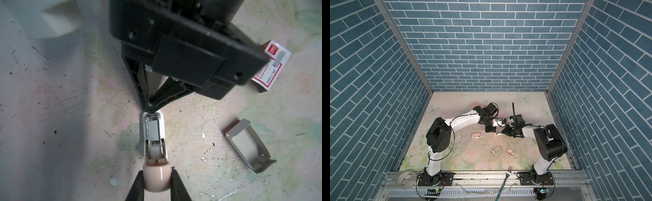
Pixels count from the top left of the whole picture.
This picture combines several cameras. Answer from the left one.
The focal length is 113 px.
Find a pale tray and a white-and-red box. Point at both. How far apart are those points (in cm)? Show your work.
Pale tray: pixel (247, 144), depth ~ 15.5 cm
White-and-red box: pixel (271, 68), depth ~ 13.9 cm
Gap across the image ~ 9.4 cm
Depth gap = 15.5 - 13.9 = 1.6 cm
Total distance = sqrt(gap across the image**2 + depth gap**2) = sqrt(9.4**2 + 1.6**2) = 9.5 cm
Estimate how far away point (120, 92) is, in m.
0.152
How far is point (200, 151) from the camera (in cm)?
15.6
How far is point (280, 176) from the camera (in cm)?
15.9
